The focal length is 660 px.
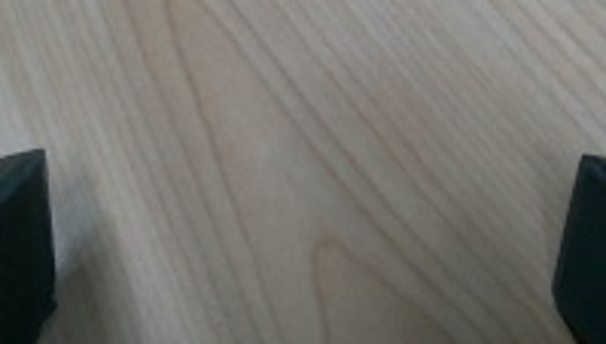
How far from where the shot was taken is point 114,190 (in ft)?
0.357

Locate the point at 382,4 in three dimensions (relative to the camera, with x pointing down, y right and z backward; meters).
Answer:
(-0.033, 0.015, -0.131)

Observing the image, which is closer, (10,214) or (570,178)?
(10,214)

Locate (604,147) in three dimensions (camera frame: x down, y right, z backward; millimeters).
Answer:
(-4, 52, -119)

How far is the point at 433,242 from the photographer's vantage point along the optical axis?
4.30 inches

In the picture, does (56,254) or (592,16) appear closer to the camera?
(56,254)

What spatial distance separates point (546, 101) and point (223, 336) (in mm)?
71

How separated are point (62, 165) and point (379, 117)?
2.20 inches

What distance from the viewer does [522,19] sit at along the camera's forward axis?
132 mm

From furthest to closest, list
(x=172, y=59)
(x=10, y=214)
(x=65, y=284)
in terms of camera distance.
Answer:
(x=172, y=59) → (x=65, y=284) → (x=10, y=214)

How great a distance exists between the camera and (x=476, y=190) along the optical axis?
11.4 centimetres

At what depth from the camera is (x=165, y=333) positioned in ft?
0.324

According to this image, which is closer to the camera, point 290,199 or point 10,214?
point 10,214

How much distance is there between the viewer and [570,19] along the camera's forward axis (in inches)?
5.21

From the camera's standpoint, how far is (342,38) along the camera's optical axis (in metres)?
0.127

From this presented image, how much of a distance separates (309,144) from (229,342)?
37 mm

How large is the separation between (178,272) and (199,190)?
0.015 meters

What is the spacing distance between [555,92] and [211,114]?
0.204ft

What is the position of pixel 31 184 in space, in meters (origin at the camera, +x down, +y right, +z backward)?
(0.002, -0.035, -0.081)

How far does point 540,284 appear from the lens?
4.23 inches

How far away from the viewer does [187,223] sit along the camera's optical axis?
107 mm

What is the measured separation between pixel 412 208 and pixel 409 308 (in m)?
0.017

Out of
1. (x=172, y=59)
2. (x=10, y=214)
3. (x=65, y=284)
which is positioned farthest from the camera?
(x=172, y=59)
